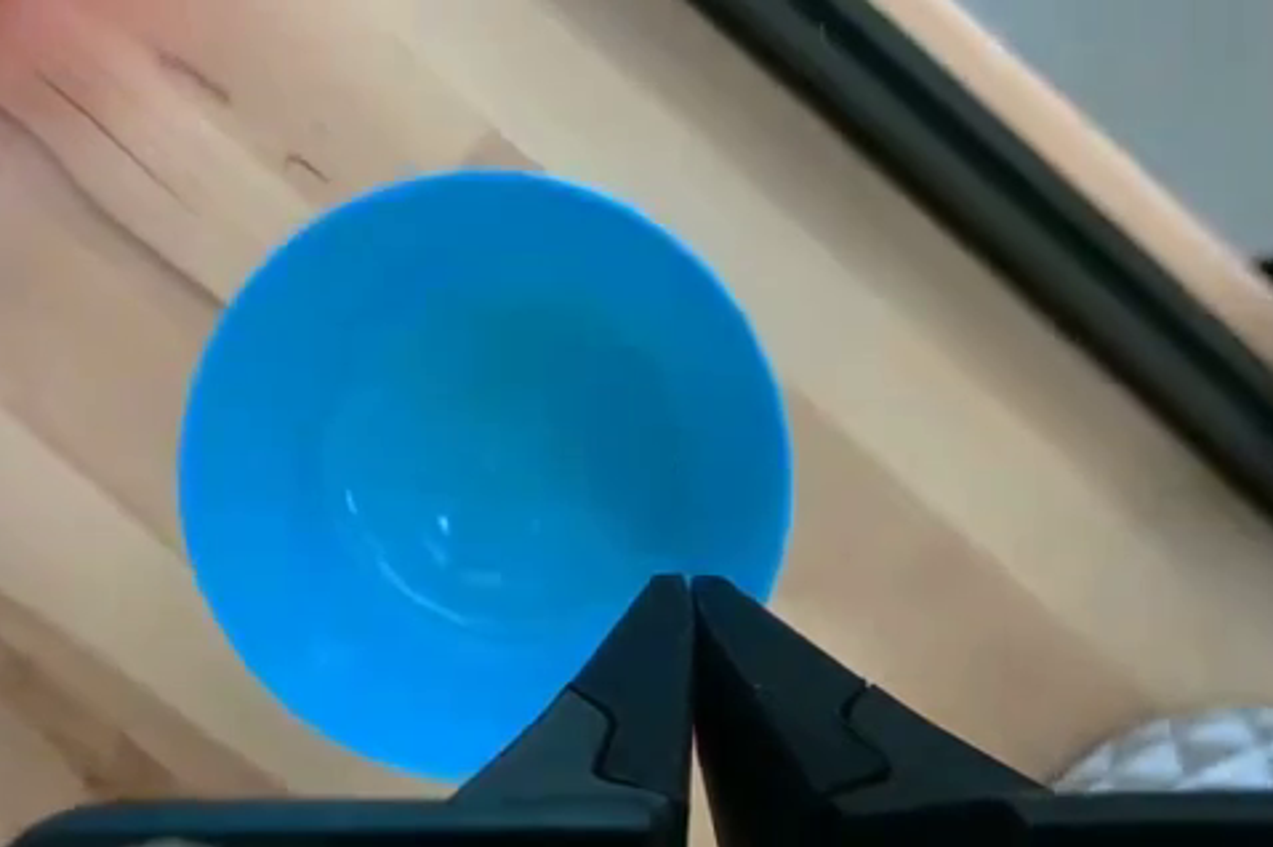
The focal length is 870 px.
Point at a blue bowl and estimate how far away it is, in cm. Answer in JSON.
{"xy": [483, 443], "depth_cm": 21.2}
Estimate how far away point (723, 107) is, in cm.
20.8
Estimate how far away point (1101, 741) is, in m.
0.216
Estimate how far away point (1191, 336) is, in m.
0.201
